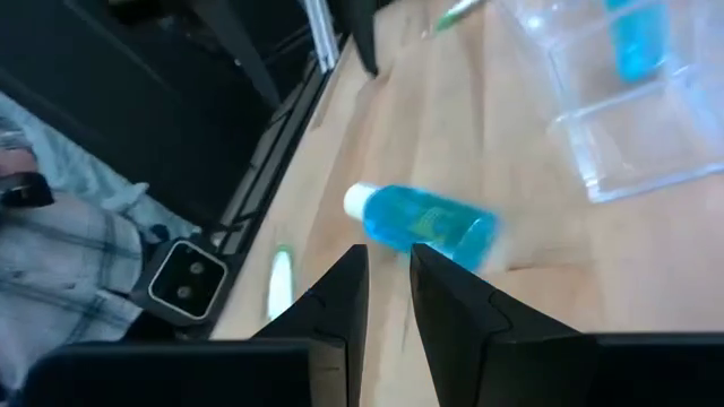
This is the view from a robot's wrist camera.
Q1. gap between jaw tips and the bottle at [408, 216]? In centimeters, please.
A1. 7.5

